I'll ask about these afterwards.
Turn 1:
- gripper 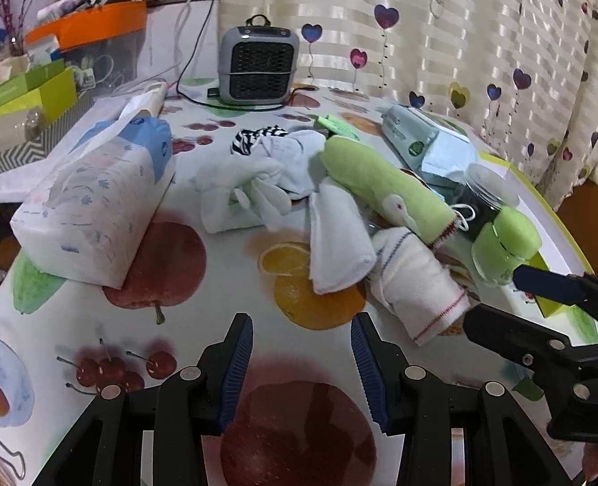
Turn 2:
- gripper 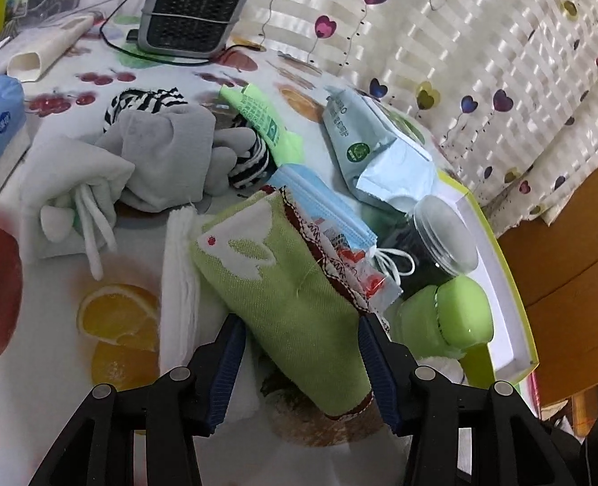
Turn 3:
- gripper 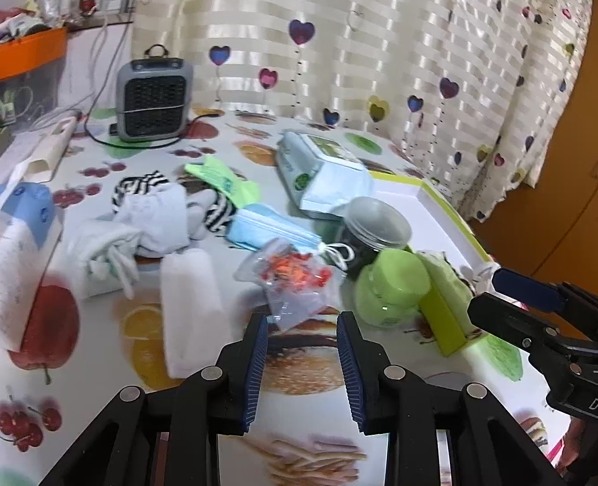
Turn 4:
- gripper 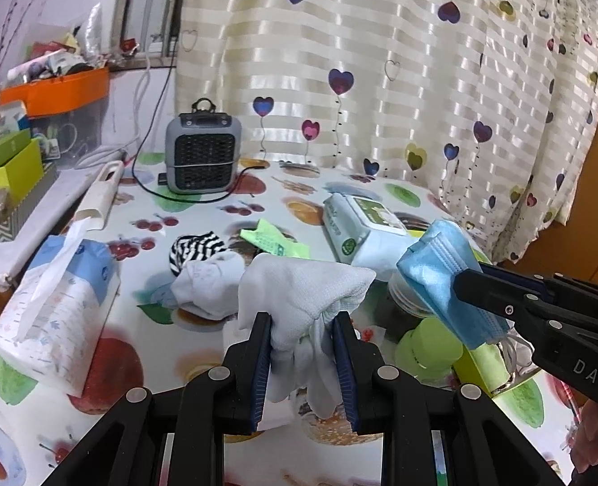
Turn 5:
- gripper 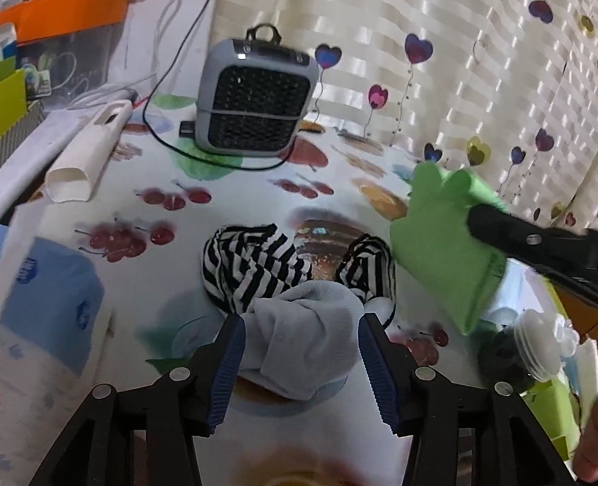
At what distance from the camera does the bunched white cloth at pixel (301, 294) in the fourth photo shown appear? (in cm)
Around 10 centimeters.

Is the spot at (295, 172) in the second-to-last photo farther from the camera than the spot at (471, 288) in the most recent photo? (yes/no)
Yes.

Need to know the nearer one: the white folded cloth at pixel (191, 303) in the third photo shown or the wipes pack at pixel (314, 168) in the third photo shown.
The white folded cloth.

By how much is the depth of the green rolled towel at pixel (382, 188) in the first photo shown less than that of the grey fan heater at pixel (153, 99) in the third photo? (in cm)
14 centimeters.

